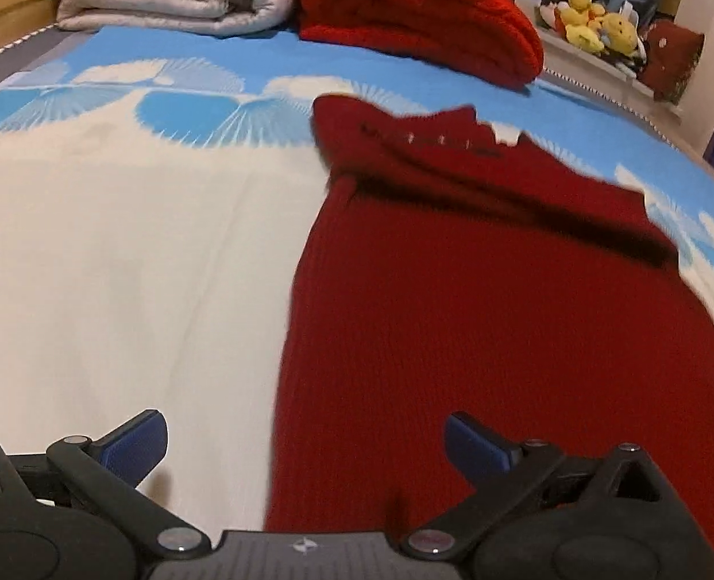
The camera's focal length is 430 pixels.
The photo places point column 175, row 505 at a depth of 17.3cm.
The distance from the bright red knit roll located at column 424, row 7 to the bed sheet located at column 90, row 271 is 86.1cm.
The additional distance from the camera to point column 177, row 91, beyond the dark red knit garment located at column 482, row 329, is 21.2cm.
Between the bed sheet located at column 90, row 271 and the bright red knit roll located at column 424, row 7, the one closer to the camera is the bed sheet.
